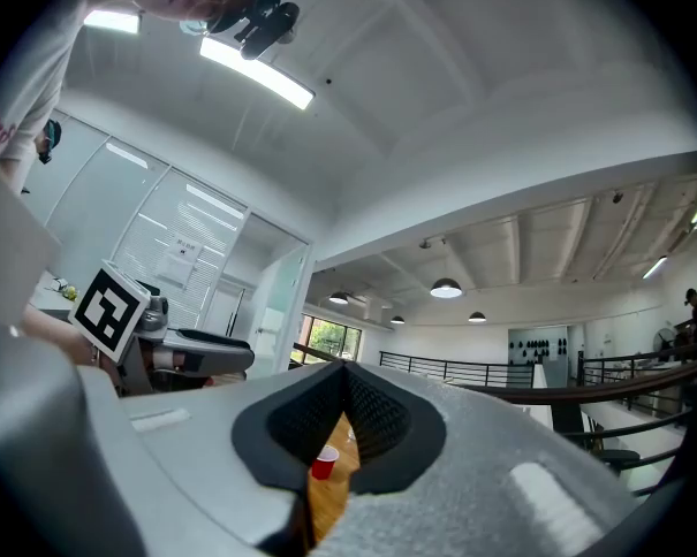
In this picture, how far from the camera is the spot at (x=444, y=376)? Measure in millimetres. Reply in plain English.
The depth of the spot at (x=444, y=376) is 5204 millimetres.
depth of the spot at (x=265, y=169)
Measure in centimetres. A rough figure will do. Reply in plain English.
The z-distance from the camera to the spot at (x=265, y=169) is 203 centimetres.
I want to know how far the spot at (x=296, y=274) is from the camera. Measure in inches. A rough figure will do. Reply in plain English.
The camera sees the spot at (x=296, y=274) at a depth of 88 inches.
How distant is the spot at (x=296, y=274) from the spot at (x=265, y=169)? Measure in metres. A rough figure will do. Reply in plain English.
As the crow flies, the spot at (x=265, y=169) to the spot at (x=296, y=274) is 1.54 metres.
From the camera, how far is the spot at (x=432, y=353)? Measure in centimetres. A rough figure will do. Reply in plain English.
Seen from the camera, the spot at (x=432, y=353) lies at a depth of 582 centimetres.
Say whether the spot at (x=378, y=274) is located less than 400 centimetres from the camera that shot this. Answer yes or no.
No
